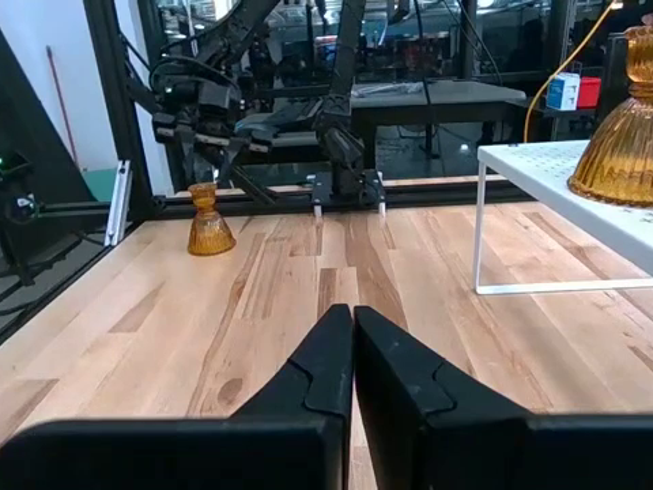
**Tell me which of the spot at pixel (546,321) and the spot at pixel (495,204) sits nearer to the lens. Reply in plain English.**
Should be the spot at pixel (546,321).

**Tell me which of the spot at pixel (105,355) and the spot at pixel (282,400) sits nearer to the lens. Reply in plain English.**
Should be the spot at pixel (282,400).

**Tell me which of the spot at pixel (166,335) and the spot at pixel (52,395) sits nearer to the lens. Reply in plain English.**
Should be the spot at pixel (52,395).

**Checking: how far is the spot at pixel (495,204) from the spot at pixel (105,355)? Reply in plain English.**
24.3 in or so.

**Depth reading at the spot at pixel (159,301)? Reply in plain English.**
The spot at pixel (159,301) sits about 19.6 in away.

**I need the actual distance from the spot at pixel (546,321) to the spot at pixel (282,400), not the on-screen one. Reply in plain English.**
About 16.6 in apart.

